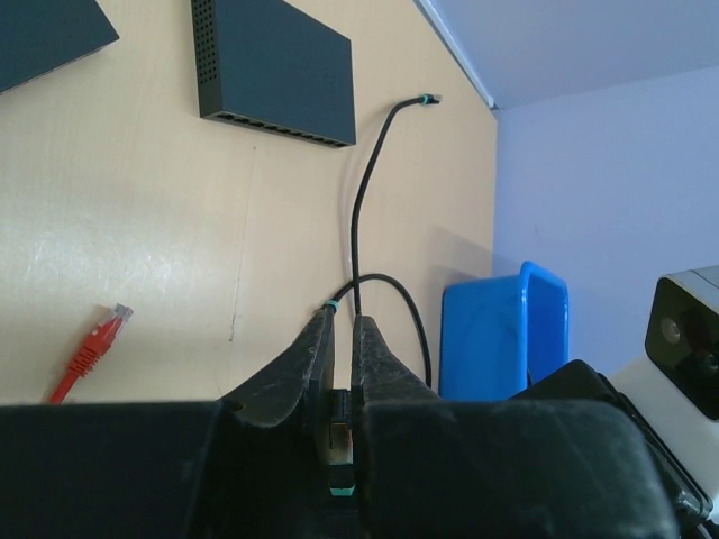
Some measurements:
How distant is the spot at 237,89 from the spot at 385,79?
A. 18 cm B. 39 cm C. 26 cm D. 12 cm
C.
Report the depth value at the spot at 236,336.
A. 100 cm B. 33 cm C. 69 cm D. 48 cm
B.
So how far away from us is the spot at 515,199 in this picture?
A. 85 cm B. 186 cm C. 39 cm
A.
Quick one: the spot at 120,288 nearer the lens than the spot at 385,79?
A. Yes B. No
A.
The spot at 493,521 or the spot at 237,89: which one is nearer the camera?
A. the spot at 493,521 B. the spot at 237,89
A.
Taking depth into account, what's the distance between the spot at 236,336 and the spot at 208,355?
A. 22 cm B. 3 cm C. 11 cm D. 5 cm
B.
